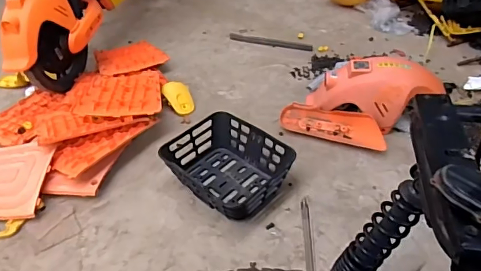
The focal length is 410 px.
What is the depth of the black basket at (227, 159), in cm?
118.9
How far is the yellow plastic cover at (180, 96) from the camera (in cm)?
151.7
